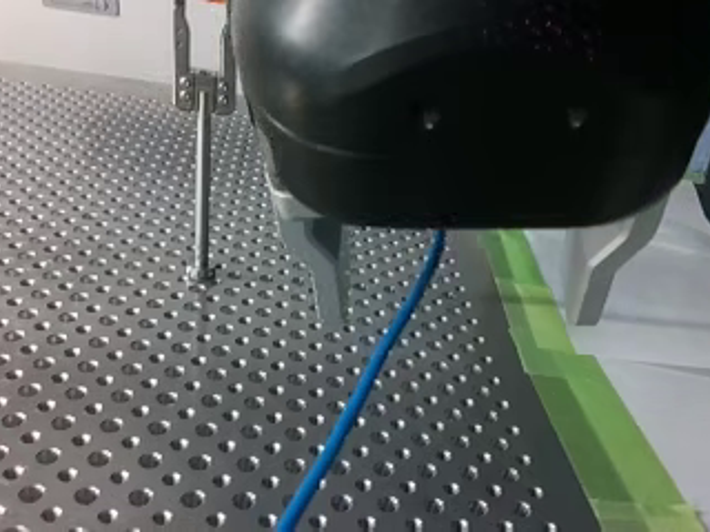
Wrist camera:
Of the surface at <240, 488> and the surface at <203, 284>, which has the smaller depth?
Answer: surface at <240, 488>
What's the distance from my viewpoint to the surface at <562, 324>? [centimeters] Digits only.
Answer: 43.6
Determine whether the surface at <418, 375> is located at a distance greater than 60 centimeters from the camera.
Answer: Nope.
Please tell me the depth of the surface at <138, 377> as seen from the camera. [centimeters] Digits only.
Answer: 33.4
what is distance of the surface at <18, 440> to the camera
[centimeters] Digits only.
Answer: 29.0
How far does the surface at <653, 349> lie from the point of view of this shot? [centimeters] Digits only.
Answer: 43.1
